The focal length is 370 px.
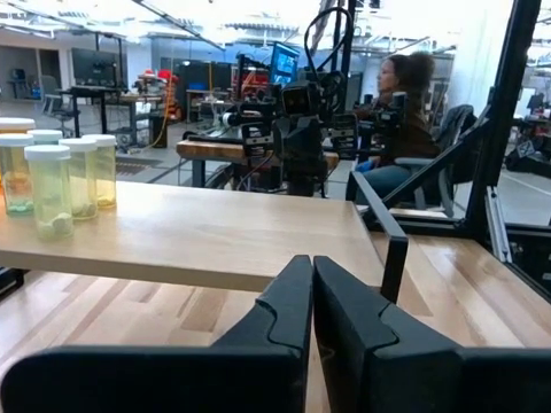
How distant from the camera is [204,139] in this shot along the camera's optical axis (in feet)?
6.16

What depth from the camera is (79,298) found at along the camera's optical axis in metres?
0.46

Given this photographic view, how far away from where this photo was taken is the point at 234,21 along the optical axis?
477.6 cm

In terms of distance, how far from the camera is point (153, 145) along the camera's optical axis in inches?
211.49

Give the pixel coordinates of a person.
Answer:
(414, 140)

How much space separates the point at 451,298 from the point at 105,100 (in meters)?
5.31

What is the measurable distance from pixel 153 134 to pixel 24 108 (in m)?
1.59

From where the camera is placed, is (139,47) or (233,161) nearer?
(233,161)

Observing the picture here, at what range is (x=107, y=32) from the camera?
15.668 feet

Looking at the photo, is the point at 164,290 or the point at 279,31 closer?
the point at 164,290

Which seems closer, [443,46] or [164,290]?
[164,290]

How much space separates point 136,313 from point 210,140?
150.2 centimetres

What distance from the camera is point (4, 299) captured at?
0.45 meters

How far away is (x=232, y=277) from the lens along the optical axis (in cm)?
23.1

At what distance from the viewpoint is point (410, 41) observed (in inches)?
180.63

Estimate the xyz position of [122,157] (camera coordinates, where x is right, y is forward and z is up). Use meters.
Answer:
(-1.989, 4.869, 0.633)

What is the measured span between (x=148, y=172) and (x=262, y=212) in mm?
4161

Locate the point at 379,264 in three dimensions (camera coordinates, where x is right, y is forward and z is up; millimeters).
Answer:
(72, 256, -40)
